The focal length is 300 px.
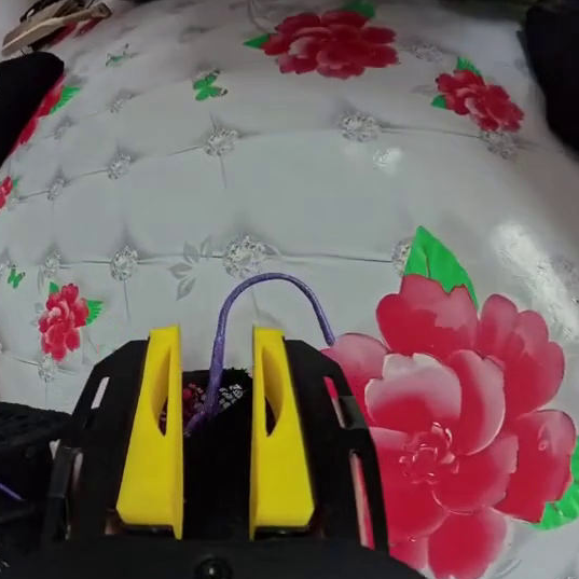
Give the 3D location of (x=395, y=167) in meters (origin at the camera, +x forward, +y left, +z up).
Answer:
(0.210, -0.078, 0.086)

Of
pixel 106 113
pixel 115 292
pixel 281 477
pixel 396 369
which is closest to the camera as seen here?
pixel 281 477

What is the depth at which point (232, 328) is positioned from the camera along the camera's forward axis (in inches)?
7.78

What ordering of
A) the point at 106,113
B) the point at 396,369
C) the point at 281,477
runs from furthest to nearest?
the point at 106,113 > the point at 396,369 > the point at 281,477

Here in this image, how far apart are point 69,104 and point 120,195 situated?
10.47 inches

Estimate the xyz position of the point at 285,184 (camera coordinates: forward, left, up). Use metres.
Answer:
(0.220, 0.001, 0.076)

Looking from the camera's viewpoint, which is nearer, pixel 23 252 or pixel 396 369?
pixel 396 369

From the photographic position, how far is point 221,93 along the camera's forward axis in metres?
0.263

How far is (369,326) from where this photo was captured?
0.184m

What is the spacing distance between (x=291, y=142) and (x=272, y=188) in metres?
0.044

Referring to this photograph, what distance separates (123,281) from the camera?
0.734 ft

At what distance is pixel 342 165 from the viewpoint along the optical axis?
0.217 meters

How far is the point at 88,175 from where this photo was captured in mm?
272

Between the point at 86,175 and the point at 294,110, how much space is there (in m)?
0.227

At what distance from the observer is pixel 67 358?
0.215 metres

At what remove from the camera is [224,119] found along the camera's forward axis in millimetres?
251

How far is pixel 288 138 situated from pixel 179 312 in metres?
0.160

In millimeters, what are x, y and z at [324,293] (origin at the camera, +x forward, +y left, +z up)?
(194, -22, -2)

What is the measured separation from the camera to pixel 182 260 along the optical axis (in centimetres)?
21.8

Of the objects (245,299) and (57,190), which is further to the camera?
(57,190)

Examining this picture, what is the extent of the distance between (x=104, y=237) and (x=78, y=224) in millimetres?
49

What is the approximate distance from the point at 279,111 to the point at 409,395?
23.3cm
